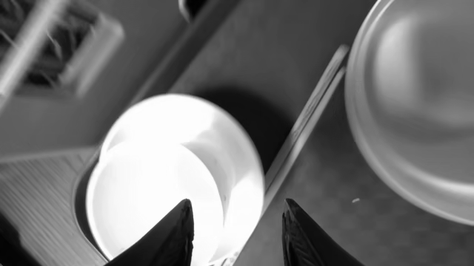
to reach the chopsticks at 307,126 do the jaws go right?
Yes
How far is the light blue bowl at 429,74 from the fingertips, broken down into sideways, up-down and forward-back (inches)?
5.4 in right, 1.5 in up, 3.9 in forward
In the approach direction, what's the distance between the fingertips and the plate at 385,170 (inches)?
About 2.9 in
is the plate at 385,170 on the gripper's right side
Yes
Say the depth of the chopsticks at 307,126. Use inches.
About 7.3 in
